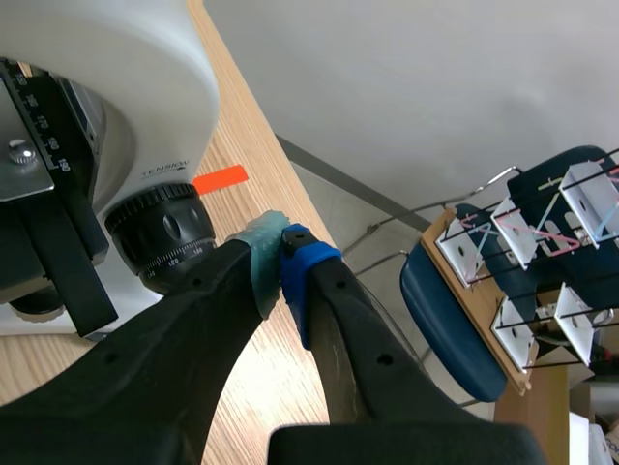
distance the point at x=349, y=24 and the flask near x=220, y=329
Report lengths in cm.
not in frame
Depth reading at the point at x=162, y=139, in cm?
17.1
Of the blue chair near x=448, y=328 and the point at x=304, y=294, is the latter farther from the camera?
no
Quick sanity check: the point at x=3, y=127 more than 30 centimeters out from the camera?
no
